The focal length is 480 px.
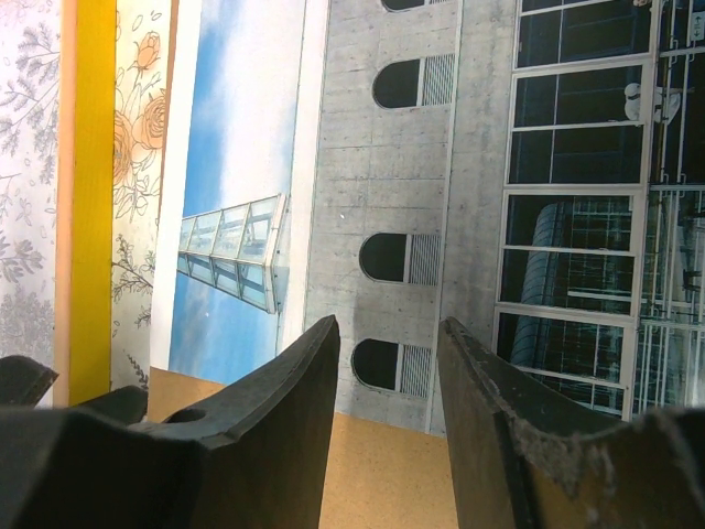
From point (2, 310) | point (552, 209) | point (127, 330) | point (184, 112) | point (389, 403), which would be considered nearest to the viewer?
point (552, 209)

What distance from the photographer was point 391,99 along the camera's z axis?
0.163 metres

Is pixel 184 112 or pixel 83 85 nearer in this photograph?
pixel 184 112

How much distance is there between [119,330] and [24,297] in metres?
0.096

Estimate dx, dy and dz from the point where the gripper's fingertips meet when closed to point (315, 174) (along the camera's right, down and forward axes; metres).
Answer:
(-0.024, -0.053, 0.031)

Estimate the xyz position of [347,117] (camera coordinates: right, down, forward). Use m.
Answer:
(-0.001, -0.053, 0.173)

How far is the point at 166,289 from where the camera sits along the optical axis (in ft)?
0.729

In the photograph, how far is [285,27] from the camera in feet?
0.631

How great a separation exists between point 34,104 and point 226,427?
0.318 metres

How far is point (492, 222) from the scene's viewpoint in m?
0.141

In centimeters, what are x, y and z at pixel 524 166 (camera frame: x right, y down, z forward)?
(5.1, -2.9, 13.7)

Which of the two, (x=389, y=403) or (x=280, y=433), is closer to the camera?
(x=280, y=433)

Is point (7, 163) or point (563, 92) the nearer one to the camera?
point (563, 92)

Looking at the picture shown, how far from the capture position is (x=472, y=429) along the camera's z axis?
84mm

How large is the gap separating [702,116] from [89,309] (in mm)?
263

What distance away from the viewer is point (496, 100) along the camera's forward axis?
14.3 centimetres

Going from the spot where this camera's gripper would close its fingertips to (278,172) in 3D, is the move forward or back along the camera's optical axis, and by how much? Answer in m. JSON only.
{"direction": "forward", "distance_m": 0.041}

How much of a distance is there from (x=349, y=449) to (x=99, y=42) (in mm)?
239

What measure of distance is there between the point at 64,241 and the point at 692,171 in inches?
10.33

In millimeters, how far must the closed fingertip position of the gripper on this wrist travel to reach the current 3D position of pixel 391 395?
25

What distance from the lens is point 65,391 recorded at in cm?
24.0

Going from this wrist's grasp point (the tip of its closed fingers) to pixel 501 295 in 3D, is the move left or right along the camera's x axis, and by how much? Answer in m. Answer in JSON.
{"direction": "right", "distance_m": 0.033}

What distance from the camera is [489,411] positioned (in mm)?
74

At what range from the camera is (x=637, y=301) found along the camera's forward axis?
0.391 ft

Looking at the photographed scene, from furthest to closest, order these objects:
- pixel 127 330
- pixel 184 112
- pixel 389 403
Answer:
pixel 127 330 > pixel 184 112 > pixel 389 403

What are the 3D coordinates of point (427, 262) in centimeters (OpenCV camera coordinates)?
(2.5, -0.1, 15.2)

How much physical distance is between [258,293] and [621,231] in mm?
131
